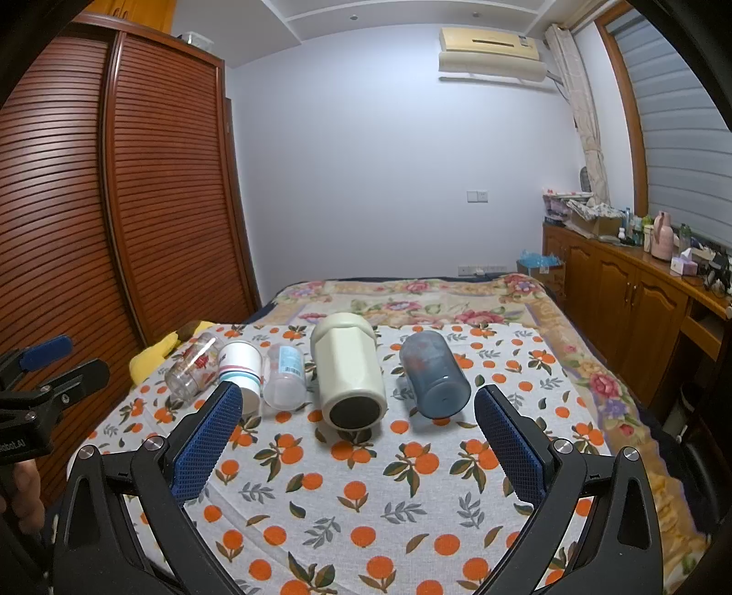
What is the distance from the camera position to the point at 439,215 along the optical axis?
2.065 m

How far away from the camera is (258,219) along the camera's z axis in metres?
2.283

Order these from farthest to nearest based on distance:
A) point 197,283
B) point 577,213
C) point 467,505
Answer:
point 577,213 > point 197,283 > point 467,505

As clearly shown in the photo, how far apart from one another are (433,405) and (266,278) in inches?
95.63

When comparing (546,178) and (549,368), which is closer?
(549,368)

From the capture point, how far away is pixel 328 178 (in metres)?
2.076

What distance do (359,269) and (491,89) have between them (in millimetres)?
1925

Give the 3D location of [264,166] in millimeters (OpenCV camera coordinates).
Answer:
(-800, -1161, 2095)

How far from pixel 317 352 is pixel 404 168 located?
200.3 cm

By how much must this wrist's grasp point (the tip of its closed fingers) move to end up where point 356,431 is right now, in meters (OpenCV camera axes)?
(-0.004, 0.107, 0.163)

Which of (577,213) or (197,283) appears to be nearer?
(197,283)

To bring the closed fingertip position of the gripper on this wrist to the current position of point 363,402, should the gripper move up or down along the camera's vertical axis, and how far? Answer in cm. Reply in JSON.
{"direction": "down", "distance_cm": 6.2}

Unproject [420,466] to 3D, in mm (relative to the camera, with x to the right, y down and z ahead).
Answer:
(61, 160, 239)

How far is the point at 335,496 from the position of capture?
216 mm

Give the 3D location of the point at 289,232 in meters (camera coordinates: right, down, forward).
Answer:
(-0.585, -0.604, 2.297)

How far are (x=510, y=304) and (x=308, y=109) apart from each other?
2.043 metres

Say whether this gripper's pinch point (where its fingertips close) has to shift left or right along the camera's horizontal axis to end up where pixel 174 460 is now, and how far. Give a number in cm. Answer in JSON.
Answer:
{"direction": "left", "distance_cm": 5.3}

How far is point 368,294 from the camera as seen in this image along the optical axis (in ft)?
4.638

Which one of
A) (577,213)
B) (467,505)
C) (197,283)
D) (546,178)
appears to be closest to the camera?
(467,505)

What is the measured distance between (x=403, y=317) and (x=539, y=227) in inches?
66.96

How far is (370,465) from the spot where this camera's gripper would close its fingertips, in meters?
0.172

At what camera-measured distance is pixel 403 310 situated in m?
1.197

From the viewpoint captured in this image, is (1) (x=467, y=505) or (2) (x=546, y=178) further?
(2) (x=546, y=178)

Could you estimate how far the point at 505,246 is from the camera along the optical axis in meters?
2.060

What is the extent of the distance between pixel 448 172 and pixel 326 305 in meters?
1.457

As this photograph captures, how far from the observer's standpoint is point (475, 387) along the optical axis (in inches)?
13.19

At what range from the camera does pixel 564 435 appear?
226 mm
